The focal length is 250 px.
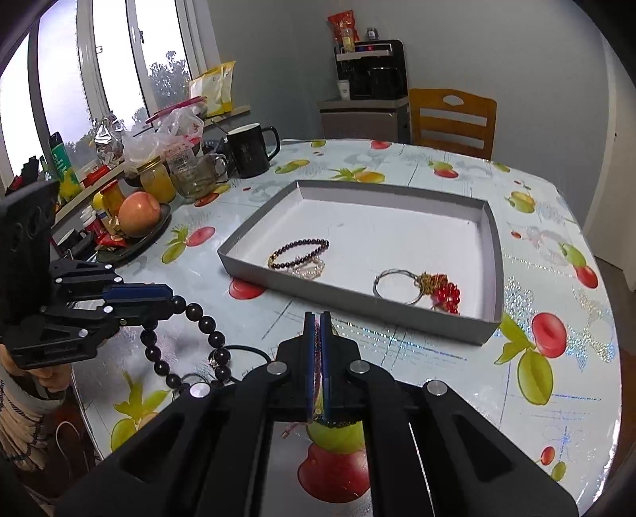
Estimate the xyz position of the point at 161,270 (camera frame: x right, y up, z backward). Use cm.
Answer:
(-23.7, -1.5, -32.7)

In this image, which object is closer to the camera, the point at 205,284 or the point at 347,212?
the point at 205,284

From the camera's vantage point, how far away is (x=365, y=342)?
198mm

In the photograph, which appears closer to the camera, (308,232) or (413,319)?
(413,319)

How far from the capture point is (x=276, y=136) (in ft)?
1.708

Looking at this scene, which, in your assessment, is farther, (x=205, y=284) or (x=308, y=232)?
(x=308, y=232)

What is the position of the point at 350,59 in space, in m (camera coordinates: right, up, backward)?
(0.194, 1.099, -0.993)

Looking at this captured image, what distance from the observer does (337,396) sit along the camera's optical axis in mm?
70

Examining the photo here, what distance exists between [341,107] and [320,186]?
2.994ft

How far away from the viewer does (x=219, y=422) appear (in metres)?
0.062

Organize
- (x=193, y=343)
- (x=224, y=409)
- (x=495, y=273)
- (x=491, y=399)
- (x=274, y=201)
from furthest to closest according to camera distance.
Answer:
(x=274, y=201), (x=193, y=343), (x=495, y=273), (x=491, y=399), (x=224, y=409)

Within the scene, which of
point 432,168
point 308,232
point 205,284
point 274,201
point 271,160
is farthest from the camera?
point 271,160

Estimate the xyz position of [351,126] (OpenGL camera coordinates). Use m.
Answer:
(0.179, 0.646, -1.044)

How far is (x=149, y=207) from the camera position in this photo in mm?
381

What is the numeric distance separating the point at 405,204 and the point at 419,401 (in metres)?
0.301

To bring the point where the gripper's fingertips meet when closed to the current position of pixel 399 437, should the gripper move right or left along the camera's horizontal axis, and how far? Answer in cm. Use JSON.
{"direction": "right", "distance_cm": 2.1}

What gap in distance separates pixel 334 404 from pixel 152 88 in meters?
1.318

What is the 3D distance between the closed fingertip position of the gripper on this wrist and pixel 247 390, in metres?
0.066

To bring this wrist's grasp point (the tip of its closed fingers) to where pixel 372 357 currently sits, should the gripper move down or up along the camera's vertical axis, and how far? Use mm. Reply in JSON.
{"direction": "down", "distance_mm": 43}

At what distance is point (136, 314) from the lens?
13.3 centimetres

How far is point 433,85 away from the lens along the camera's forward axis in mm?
946

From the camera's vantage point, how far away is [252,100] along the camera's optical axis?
1.082 m

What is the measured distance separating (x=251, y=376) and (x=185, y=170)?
0.529m

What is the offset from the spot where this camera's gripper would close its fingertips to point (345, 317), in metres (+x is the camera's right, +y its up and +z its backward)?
(0.027, -0.016, -0.092)

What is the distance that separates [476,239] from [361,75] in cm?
127.6

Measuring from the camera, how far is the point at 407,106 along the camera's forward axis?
1037 mm

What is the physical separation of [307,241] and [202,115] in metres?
0.956
